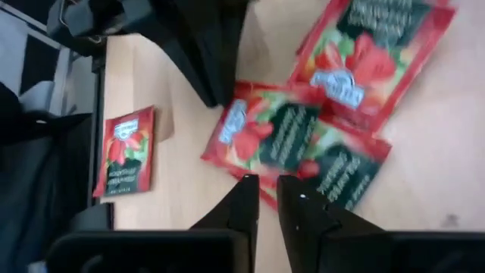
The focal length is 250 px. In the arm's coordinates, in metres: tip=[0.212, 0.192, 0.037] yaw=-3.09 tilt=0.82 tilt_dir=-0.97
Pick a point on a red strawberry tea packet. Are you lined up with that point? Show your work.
Red strawberry tea packet: pixel (258, 143)
Spot straight below the gripper: (296, 188)
Offset right in the picture ≈ -0.019 m
Offset up in the picture ≈ 0.027 m
Picture right, in the arm's axes = (cos(yaw), sin(yaw)) = (cos(-3.09), sin(-3.09)) = (-0.999, -0.052)
Picture up, in the arm's axes = (-sin(yaw), cos(yaw)) = (0.052, -0.999)
Move = offset right * picture right + offset up * picture up = -0.019 * (-0.999, -0.052) + 0.027 * (0.052, -0.999) = (0.020, -0.026) m
Target = tip + move = (0.212, 0.192) + (0.020, -0.026) = (0.232, 0.166) m
Distance to move = sqrt(0.020^2 + (-0.026)^2) = 0.033 m
Lined up (within 0.02 m)? 0.033 >= 0.02, so no
